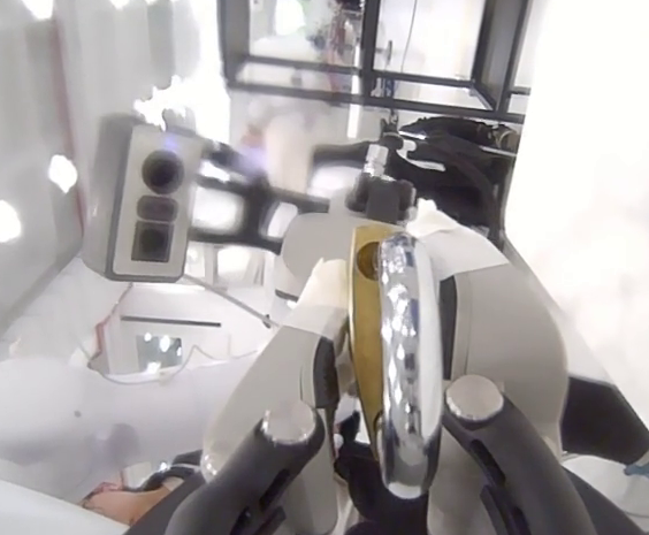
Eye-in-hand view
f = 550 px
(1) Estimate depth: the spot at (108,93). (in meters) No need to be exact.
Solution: 5.8 m.
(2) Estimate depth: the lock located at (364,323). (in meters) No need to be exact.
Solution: 0.1 m.
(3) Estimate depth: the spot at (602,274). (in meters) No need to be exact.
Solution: 0.4 m.
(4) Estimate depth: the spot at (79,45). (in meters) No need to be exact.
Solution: 5.4 m.
